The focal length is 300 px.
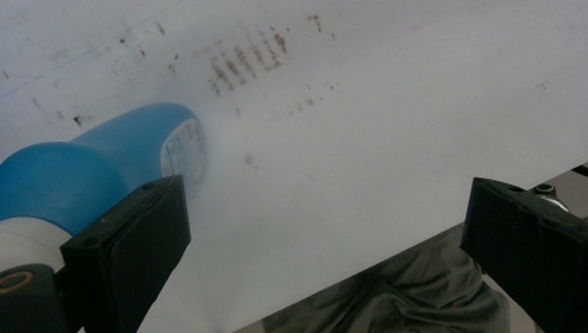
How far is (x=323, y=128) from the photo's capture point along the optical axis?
0.272 metres

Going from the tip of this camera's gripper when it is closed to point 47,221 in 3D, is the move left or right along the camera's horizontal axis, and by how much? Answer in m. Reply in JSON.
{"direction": "left", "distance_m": 0.086}

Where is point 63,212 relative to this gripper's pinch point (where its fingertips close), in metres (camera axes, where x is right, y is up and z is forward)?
(-0.084, -0.007, -0.017)

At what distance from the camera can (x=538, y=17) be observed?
264mm

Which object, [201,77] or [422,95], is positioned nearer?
[201,77]

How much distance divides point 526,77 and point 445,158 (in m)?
0.103

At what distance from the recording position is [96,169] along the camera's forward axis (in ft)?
0.358

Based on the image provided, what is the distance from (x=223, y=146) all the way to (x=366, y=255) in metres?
0.183

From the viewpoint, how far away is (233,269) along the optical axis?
11.90 inches

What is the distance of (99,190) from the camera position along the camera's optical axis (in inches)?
4.07

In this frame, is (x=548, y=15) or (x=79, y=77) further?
(x=548, y=15)

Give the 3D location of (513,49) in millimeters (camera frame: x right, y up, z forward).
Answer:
(198, 106, 270)

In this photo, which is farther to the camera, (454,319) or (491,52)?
(454,319)

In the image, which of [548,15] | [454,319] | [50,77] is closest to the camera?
[50,77]

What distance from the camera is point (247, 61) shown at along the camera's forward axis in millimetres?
250

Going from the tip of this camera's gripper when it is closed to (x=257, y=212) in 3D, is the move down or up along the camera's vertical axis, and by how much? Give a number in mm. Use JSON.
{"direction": "down", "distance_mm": 37}

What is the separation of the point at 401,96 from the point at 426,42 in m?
0.049

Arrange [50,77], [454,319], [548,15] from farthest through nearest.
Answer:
[454,319] → [548,15] → [50,77]

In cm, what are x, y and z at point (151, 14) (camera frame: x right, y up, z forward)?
(-11.1, 11.9, 23.3)

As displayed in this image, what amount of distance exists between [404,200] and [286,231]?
12.1 centimetres

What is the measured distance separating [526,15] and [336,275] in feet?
0.981

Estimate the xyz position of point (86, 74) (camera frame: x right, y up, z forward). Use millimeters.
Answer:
(-167, 74, 240)

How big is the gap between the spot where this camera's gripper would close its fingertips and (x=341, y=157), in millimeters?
172

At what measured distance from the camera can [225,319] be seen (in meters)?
0.317

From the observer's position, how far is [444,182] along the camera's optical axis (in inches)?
11.80

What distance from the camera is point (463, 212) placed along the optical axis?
0.312 metres

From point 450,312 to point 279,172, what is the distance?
0.378 meters
